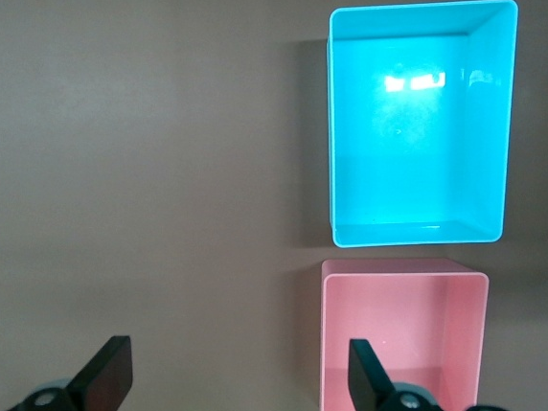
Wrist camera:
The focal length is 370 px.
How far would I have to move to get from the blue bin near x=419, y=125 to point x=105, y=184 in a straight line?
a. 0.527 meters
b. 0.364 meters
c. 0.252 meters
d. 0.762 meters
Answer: a. 0.527 meters
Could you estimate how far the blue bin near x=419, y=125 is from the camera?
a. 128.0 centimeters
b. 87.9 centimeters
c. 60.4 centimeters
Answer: c. 60.4 centimeters
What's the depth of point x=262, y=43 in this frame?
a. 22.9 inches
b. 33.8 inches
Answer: a. 22.9 inches
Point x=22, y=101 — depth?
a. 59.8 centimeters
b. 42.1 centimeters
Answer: a. 59.8 centimeters
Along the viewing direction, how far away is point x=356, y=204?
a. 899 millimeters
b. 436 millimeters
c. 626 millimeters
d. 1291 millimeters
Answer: c. 626 millimeters
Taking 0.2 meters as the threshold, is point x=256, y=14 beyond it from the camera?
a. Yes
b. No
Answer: a. Yes
